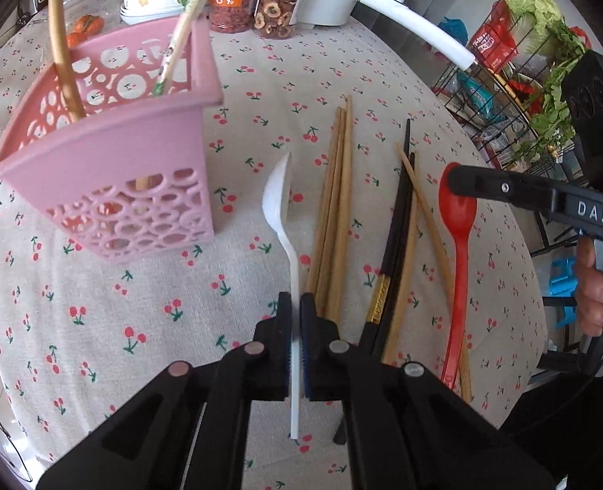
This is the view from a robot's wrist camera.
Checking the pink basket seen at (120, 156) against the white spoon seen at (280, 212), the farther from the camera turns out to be the white spoon.
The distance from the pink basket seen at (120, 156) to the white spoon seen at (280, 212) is 86 mm.
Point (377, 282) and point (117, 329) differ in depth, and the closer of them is point (117, 329).
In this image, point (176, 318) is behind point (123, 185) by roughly 54 mm.
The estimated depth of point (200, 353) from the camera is 111 mm.
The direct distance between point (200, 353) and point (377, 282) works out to 116 mm.
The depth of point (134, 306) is 108 mm.
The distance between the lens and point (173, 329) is 111 mm.
